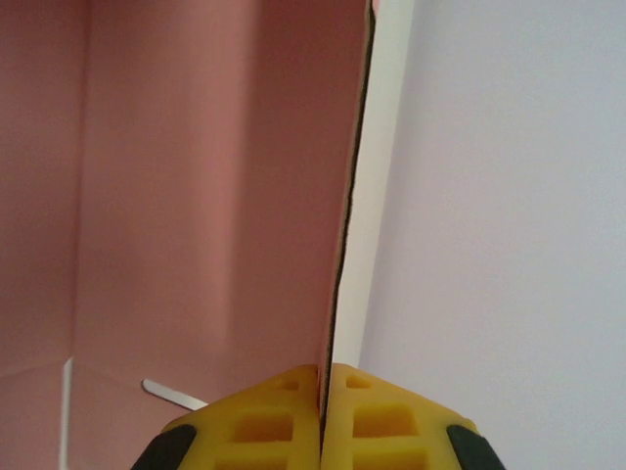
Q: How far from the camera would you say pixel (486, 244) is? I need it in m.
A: About 0.498 metres.
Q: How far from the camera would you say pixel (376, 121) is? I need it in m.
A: About 0.418 metres.
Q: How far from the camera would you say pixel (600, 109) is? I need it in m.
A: About 0.413 metres.
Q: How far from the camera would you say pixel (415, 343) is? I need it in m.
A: About 0.575 metres.
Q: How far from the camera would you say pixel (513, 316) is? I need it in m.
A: About 0.500 metres.
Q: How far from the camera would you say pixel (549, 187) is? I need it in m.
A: About 0.451 metres.
